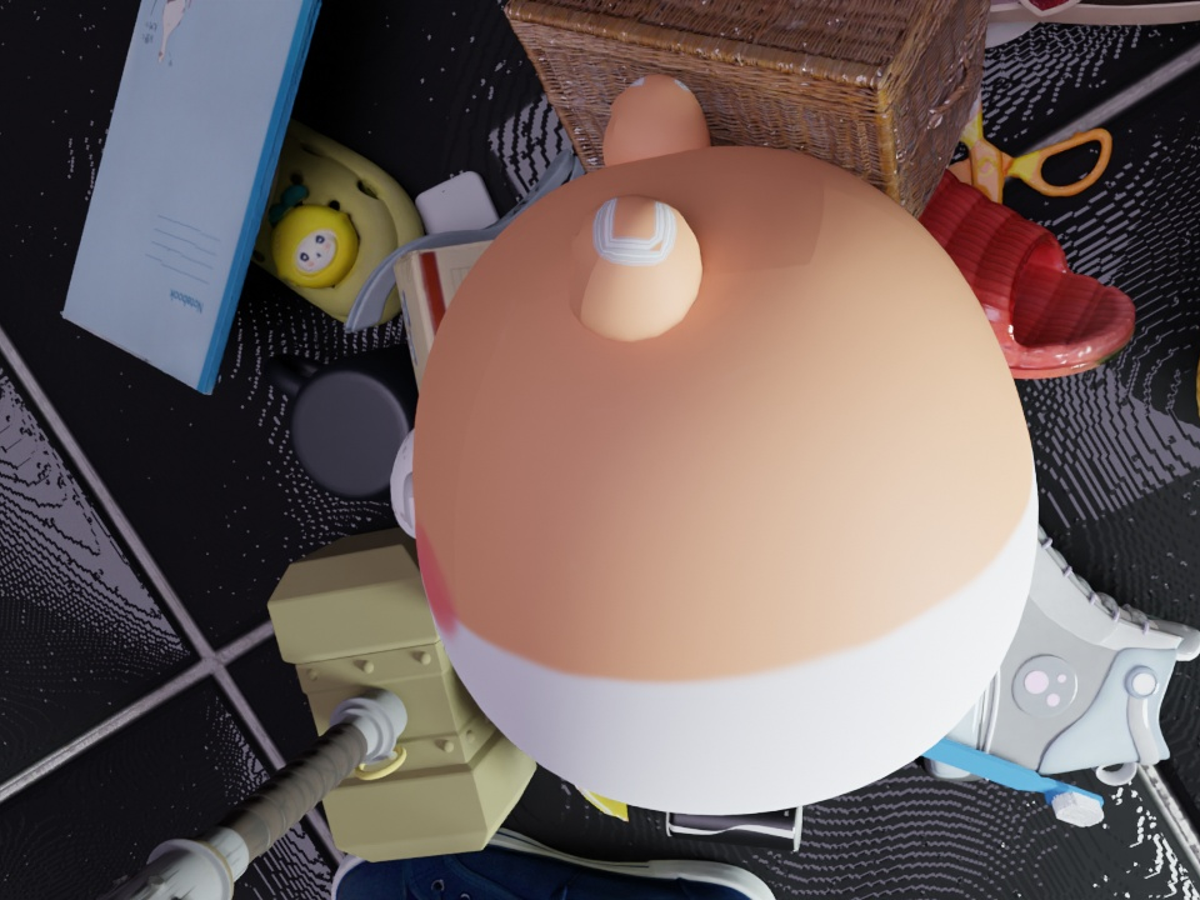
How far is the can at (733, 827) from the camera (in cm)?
70.8
